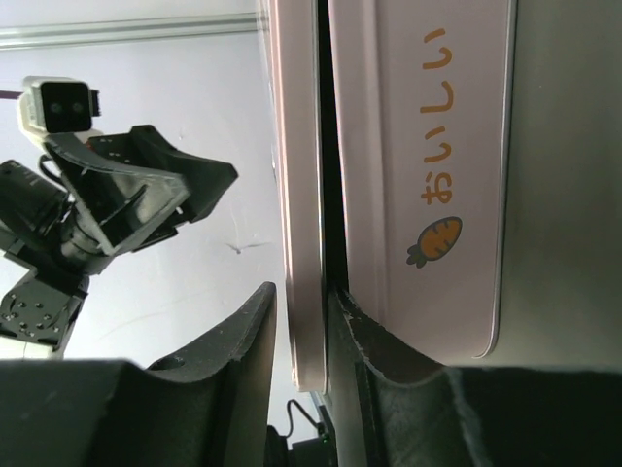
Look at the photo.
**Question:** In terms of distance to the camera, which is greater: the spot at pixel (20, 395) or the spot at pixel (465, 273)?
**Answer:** The farther one is the spot at pixel (465, 273).

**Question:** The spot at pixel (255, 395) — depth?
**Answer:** 8.8 cm or so.

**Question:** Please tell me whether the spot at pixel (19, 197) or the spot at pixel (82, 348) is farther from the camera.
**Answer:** That would be the spot at pixel (82, 348).

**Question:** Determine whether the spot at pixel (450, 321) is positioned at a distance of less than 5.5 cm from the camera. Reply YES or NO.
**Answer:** NO

